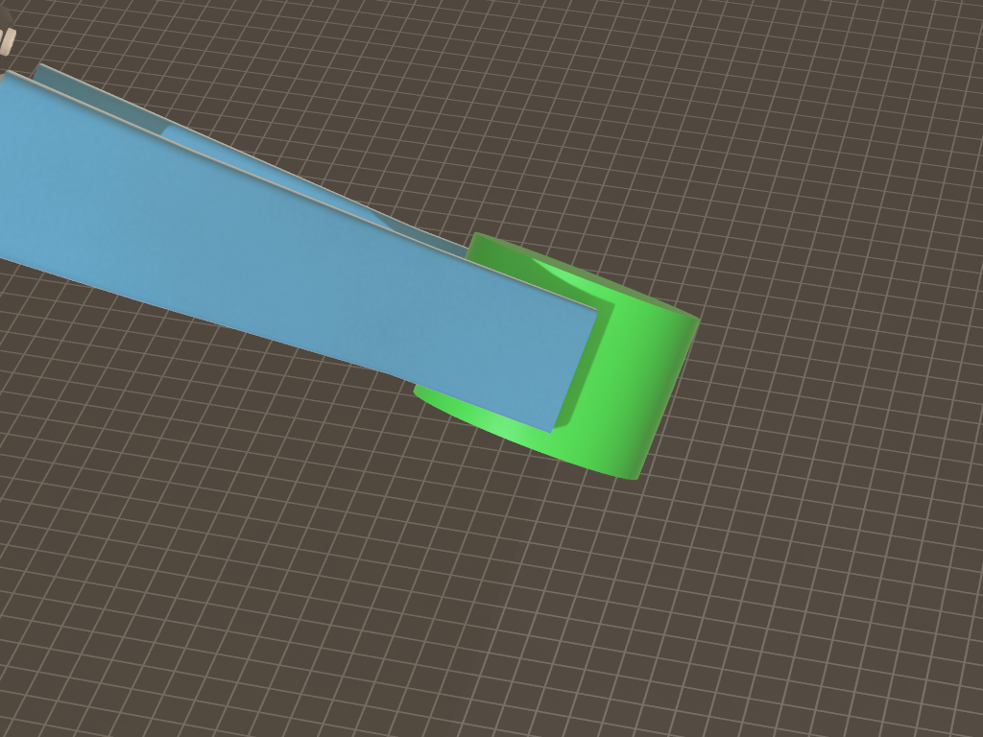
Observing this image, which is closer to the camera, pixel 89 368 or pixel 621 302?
pixel 621 302

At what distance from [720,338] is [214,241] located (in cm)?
152.2

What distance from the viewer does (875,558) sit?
5.949 feet

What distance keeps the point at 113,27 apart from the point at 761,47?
19.61 inches

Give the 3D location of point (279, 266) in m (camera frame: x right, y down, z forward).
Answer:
(-0.034, -0.016, 0.477)

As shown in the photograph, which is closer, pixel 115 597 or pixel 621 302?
pixel 621 302

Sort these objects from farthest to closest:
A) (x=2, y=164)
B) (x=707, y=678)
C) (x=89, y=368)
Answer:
(x=89, y=368), (x=707, y=678), (x=2, y=164)

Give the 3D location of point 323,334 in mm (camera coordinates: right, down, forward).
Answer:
(-27, -6, 483)

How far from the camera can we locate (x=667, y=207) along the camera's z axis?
2.09 m

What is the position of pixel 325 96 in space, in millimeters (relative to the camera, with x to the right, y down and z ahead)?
(-123, -203, 2205)

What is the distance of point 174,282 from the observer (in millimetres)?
469

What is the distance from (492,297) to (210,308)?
0.05 meters

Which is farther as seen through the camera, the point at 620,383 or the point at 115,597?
the point at 115,597

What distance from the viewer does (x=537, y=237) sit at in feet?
6.78

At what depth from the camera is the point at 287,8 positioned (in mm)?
2298

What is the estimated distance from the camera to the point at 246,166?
546mm

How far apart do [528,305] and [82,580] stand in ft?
4.43

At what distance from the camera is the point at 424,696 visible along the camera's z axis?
1731 millimetres

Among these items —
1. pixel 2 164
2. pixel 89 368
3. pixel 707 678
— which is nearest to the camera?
pixel 2 164

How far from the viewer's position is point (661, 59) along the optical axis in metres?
2.23

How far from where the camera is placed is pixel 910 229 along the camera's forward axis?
206.7 centimetres

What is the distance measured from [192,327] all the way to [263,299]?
5.018 feet
